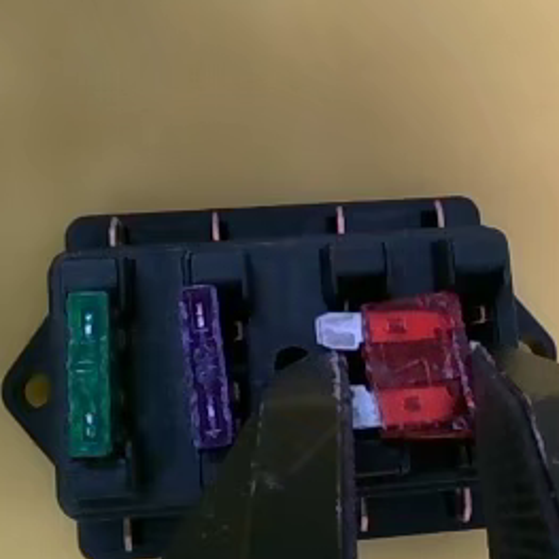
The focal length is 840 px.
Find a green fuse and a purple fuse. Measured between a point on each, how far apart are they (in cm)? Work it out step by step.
Green fuse: pixel (92, 370), depth ≈ 10.4 cm
Purple fuse: pixel (205, 362), depth ≈ 10.7 cm
Gap in the image plane ≈ 1.4 cm
Depth gap = 10.7 - 10.4 = 0.3 cm
Distance = √(gap in the image plane² + depth gap²) = √(1.4² + 0.3²) = 1.4 cm
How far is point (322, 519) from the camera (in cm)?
6.5
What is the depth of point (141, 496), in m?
0.11
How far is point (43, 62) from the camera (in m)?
0.13
